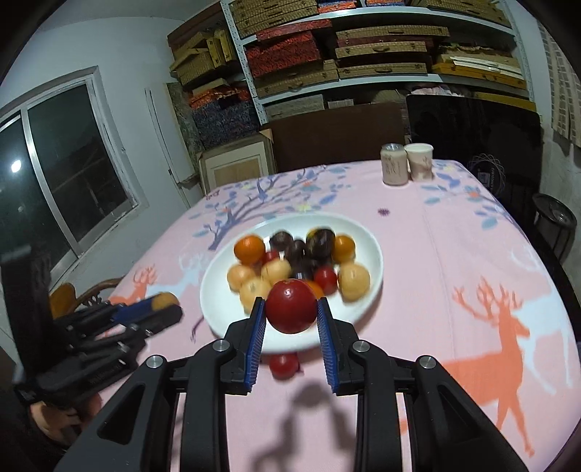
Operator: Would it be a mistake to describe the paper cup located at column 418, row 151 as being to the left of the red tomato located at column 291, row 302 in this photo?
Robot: Yes
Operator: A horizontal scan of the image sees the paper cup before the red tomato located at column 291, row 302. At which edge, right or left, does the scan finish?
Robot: Left
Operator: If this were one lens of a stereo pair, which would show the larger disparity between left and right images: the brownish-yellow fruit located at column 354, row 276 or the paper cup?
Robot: The brownish-yellow fruit
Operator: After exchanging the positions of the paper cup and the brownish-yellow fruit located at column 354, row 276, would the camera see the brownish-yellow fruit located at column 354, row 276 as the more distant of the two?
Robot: Yes
